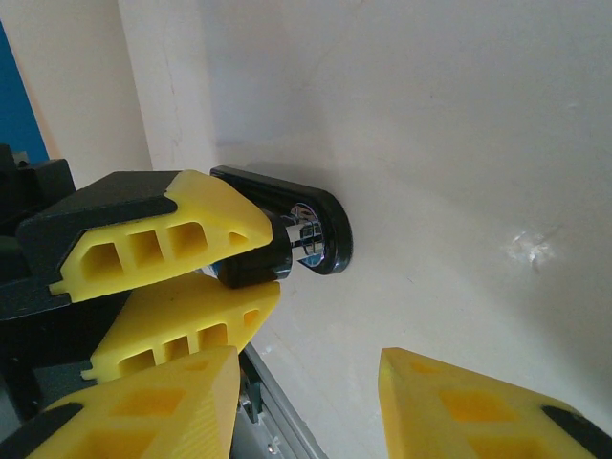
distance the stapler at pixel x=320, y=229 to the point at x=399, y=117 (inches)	2
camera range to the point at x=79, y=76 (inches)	20
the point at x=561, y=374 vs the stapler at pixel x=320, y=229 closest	point at x=561, y=374
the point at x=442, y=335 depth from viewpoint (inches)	5
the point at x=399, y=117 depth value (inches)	4
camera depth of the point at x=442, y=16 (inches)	4
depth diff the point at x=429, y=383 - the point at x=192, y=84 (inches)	-8
